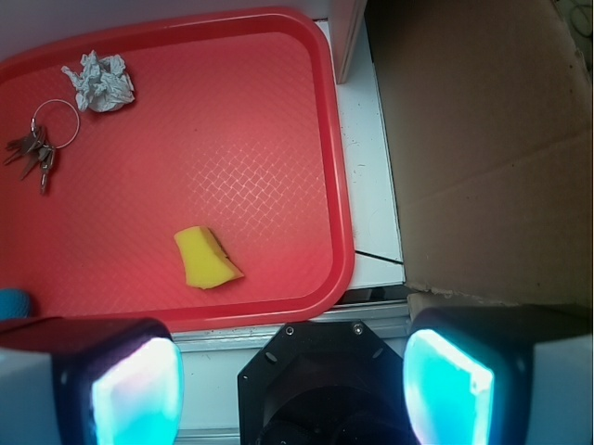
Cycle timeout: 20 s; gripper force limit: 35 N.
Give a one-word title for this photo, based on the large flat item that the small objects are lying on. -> Tray
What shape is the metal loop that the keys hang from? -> It is a round ring.
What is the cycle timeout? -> 20 s
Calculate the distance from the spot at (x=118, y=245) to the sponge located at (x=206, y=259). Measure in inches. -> Straight line: 4.0 in.
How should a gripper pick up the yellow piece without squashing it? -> Grip it gently by its sides.
